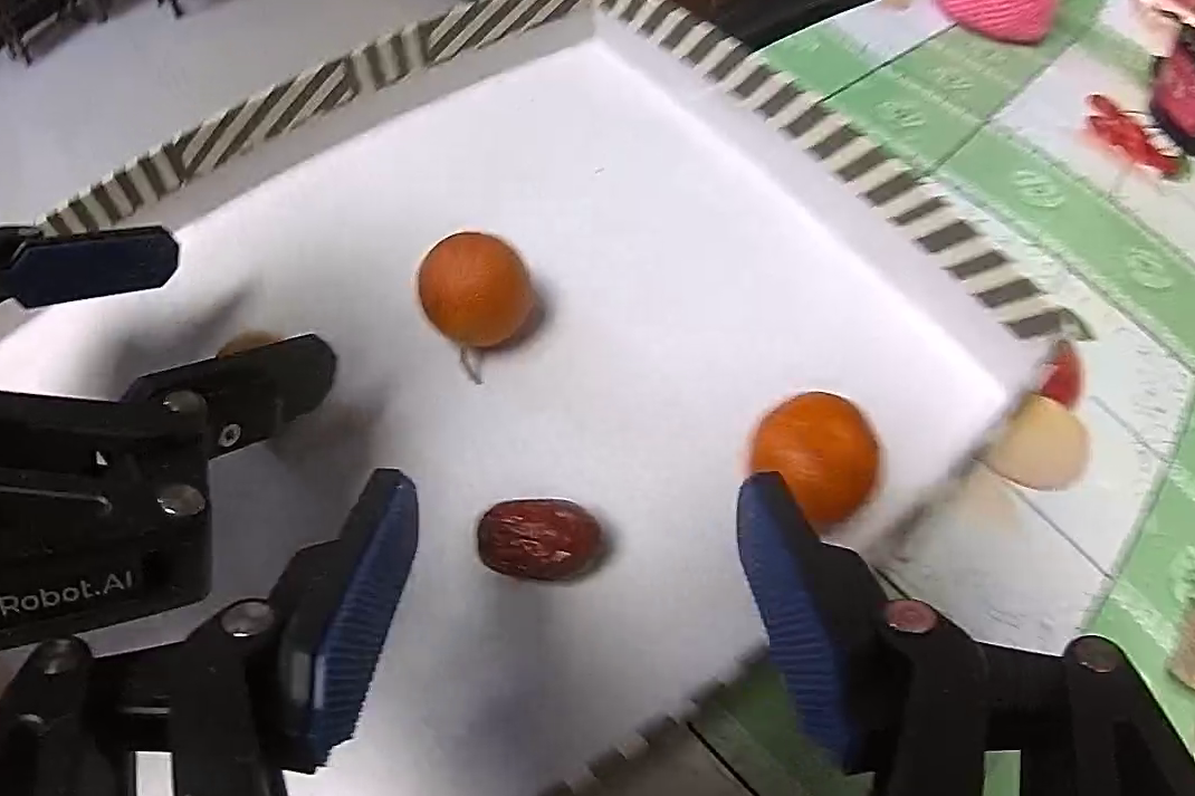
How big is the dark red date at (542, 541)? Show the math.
Real size: about 3.1 cm
Endpoints: (476, 541), (611, 541)
Apparent size = 611 - 476 = 135 px
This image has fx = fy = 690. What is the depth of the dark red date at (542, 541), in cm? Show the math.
Depth = focal length * real size / apparent size = 690 * 3.1 / 135 = 15.8 cm
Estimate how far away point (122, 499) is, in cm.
8.0
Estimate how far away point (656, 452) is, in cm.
17.0
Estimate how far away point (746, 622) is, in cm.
14.1
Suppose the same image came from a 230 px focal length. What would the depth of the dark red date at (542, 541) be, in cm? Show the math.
Depth = focal length * real size / apparent size = 230 * 3.1 / 135 = 5.3 cm
